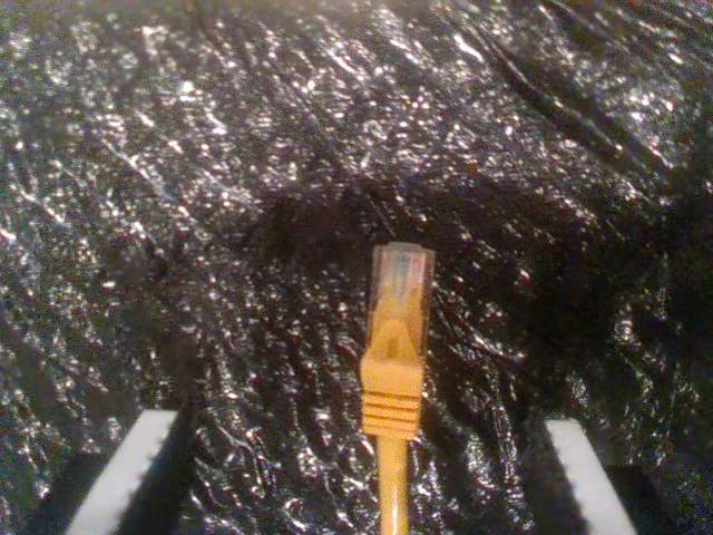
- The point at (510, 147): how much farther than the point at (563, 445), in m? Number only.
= 0.029
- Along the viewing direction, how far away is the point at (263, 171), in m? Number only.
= 0.134
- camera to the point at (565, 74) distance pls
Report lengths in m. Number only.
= 0.130
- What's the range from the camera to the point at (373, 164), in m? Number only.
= 0.134
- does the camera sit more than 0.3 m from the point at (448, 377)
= No.
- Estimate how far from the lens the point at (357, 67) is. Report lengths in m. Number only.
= 0.129
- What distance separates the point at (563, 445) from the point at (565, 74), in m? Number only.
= 0.069
